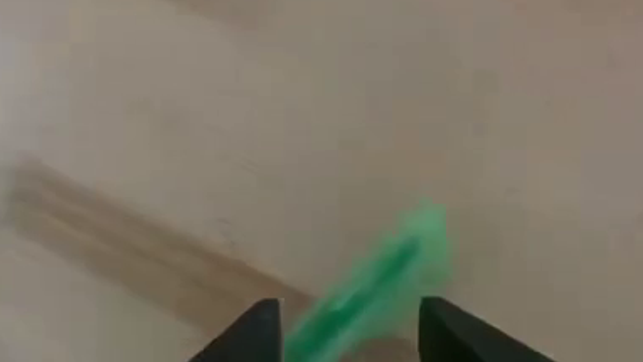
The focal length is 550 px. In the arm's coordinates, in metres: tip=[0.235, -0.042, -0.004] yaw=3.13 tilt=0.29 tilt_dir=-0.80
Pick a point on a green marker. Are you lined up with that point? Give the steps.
Green marker: pixel (361, 319)
Spot straight below the gripper: (364, 319)
Error right in the image ≈ -0.001 m
Error up in the image ≈ 0.000 m
Image right, in the arm's axes = (cos(yaw), sin(yaw)) = (cos(3.13), sin(3.13)) = (-1.000, 0.012)
Image up, in the arm's axes = (-sin(yaw), cos(yaw)) = (-0.012, -1.000)
Move = error right × image right + error up × image up = -0.001 × (-1.000, 0.012) + 0.000 × (-0.012, -1.000) = (0.001, 0.000) m
Goal = tip + move = (0.235, -0.042) + (0.001, 0.000) = (0.236, -0.042) m
Distance to move = √(0.001² + 0.000²) = 0.001 m
Lined up (within 0.02 m)? 0.001 < 0.02, so yes
